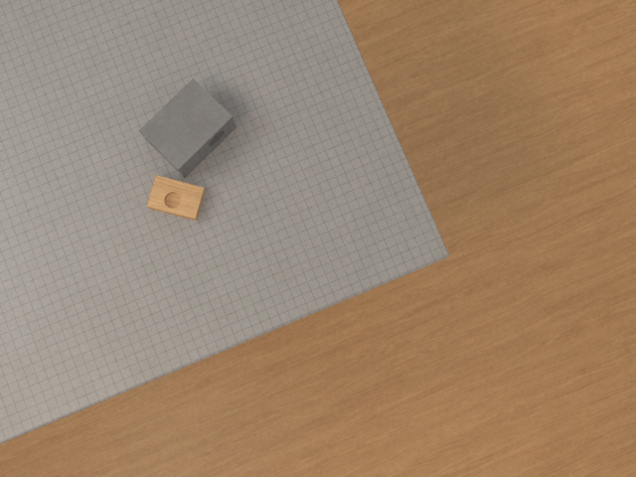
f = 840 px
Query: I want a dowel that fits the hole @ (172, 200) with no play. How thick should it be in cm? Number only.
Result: 2
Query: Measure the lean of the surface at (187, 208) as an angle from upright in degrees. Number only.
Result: 90
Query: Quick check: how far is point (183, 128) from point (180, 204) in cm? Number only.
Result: 10
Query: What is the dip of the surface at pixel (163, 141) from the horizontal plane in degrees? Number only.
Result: 0
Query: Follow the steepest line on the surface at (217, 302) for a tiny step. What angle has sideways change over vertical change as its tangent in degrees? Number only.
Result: 90
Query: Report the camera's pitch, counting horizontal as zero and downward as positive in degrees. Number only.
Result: 83
